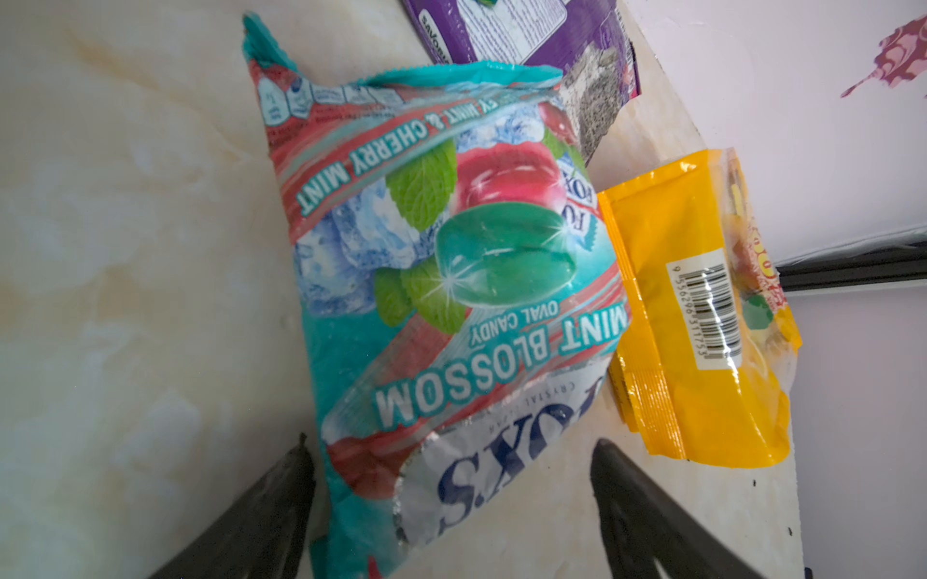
Prompt: Find a purple packet and give the pixel.
Response: x=526, y=29

